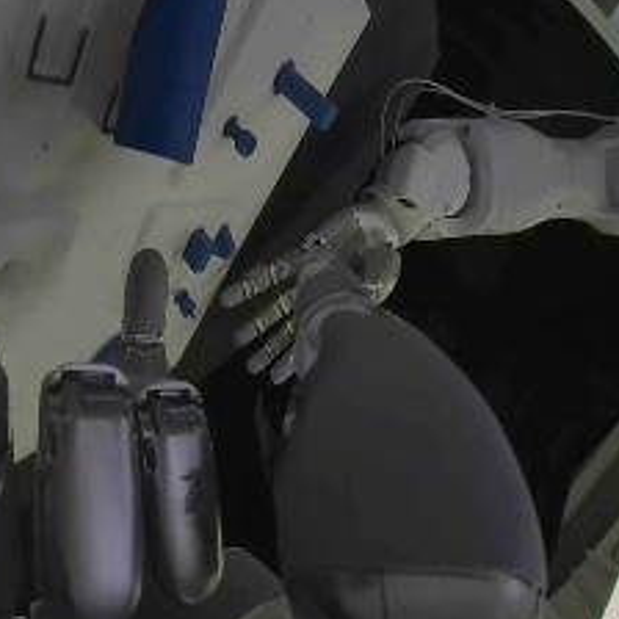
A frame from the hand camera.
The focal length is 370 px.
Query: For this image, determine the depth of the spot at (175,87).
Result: I'd estimate 5 inches.
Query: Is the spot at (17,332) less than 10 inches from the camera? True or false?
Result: true
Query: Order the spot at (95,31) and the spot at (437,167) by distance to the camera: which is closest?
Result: The closer one is the spot at (95,31).
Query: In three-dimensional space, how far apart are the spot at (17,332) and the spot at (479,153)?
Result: Approximately 16 inches.
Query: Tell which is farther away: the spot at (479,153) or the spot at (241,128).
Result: The spot at (479,153), it's more distant.
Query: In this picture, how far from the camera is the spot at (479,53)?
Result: It's 38 inches away.
